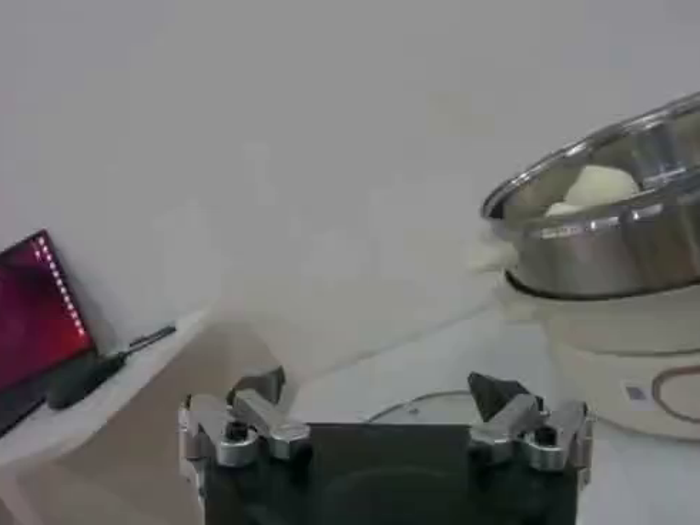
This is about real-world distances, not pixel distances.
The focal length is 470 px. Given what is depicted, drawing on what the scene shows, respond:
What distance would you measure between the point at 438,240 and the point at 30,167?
71.7 cm

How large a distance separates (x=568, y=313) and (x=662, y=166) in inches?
10.03

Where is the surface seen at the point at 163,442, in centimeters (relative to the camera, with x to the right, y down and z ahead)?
(-37.6, 36.3, 94.6)

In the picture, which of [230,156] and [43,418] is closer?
[43,418]

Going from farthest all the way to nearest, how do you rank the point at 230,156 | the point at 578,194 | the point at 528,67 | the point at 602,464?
the point at 230,156, the point at 528,67, the point at 578,194, the point at 602,464

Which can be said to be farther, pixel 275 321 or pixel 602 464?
pixel 275 321

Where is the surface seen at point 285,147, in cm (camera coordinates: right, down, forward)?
(-10.2, -18.3, 75.4)

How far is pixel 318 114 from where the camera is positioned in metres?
0.732

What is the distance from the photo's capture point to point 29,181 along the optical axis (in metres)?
0.830

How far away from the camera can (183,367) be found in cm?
89.4

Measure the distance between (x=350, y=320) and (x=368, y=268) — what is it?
0.330 ft

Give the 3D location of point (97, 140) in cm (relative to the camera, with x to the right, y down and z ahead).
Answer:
(-42.6, -20.6, 79.4)

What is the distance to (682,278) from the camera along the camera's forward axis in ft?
1.011

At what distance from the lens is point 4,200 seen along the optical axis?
84.6 cm

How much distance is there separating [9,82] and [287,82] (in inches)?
18.84

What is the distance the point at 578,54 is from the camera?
2.128ft

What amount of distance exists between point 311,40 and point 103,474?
94.5 cm

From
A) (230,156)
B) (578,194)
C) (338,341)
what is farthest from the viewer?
(338,341)

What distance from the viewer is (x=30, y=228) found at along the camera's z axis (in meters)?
0.854

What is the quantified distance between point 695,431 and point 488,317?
398mm

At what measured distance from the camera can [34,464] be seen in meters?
0.501

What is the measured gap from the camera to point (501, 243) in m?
0.412

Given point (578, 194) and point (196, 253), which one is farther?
point (196, 253)
